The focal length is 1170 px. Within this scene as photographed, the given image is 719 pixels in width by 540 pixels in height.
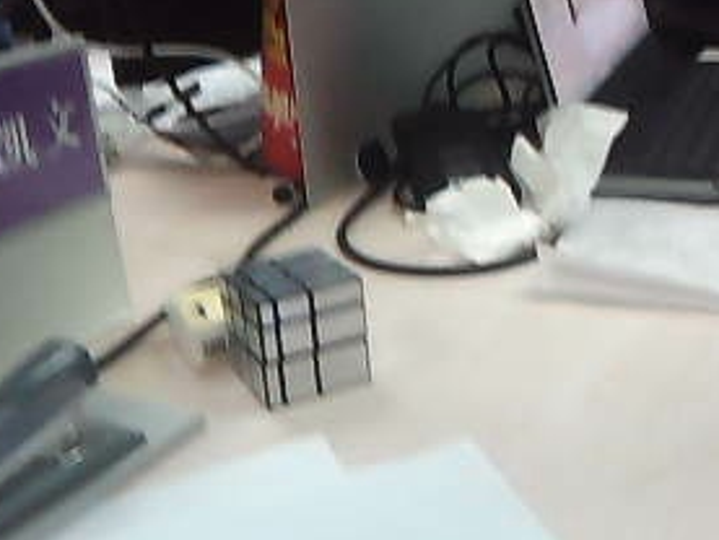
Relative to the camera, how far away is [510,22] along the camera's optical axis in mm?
1097

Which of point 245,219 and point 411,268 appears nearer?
point 411,268

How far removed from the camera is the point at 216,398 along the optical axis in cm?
60.8

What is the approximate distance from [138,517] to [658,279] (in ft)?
1.093

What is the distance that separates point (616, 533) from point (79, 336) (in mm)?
343

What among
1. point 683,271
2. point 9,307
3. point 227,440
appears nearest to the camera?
point 227,440

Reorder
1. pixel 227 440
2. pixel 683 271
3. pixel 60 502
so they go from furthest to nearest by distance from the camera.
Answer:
1. pixel 683 271
2. pixel 227 440
3. pixel 60 502

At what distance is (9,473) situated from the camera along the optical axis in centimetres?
51.2

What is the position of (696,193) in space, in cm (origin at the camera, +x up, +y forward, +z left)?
(5.3, 80.4, -23.2)

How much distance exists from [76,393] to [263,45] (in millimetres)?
413

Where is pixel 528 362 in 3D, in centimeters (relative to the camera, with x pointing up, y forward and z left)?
(-4.9, 61.5, -8.9)

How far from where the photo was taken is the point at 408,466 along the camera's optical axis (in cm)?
52.8

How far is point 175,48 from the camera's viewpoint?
0.988 meters

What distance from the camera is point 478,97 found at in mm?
1005

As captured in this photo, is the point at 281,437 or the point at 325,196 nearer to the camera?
the point at 281,437

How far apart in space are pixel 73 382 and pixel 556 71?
44.9cm

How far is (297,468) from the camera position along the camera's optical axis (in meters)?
0.535

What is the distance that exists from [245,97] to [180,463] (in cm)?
60.9

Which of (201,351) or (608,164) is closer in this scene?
(201,351)

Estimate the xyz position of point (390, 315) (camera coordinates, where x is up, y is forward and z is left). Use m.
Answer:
(-0.027, 0.684, -0.018)

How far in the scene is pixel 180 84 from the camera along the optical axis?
1.066 m

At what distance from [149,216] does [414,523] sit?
46.7cm

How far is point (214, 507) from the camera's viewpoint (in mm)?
513
